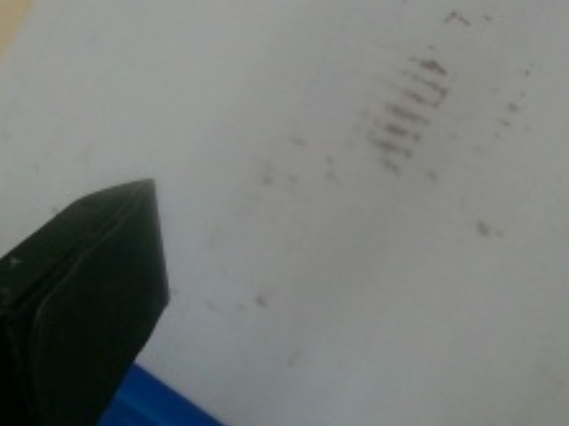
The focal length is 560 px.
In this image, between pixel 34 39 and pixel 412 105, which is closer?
pixel 412 105

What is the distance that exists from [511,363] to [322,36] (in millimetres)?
230

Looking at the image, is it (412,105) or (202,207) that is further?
(202,207)

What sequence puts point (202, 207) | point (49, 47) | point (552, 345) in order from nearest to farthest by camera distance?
point (552, 345), point (202, 207), point (49, 47)

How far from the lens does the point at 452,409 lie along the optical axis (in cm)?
32.6

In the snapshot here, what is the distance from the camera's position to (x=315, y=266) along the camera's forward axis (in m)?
0.347

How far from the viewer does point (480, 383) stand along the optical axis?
32.2 centimetres

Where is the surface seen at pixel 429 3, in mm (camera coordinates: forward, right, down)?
(328, 90, -129)

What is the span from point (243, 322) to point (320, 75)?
163 millimetres

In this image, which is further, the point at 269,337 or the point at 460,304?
the point at 269,337

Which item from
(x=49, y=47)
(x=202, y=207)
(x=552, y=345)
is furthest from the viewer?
(x=49, y=47)

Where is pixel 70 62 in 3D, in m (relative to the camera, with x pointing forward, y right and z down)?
(0.390, -0.143, -0.102)

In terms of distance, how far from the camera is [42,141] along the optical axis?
0.395m

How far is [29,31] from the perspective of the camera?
15.65 inches

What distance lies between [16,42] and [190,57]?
0.419ft

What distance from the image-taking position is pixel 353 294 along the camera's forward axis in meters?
0.341

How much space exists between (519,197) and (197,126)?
0.207 m

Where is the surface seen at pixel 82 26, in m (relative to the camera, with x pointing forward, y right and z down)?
(0.387, -0.135, -0.126)

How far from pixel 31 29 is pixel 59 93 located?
0.164 feet

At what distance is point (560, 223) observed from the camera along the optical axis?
31.0cm

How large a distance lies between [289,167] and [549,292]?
174mm

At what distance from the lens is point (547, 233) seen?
0.311m

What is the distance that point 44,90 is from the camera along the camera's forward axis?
1.295ft
